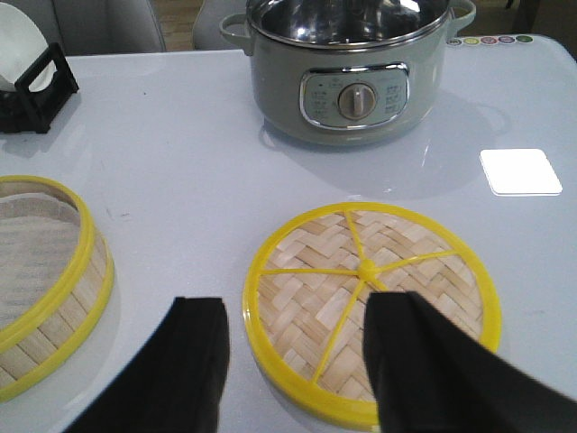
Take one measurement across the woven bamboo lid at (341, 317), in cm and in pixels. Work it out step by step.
Actual size ≈ 21.7 cm
Edge pixels: (262, 369), (461, 241)
Apparent size = √((461 - 262)² + (369 - 241)²) = 237 px
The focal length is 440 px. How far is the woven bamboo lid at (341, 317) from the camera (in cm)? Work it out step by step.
Depth = focal length × actual size / apparent size = 440 × 21.7 / 237 = 40.3 cm
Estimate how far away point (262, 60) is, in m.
0.512
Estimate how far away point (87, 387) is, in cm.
36.5
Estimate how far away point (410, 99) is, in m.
0.506
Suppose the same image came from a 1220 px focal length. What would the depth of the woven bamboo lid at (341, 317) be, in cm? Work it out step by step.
Depth = focal length × actual size / apparent size = 1220 × 21.7 / 237 = 111.7 cm
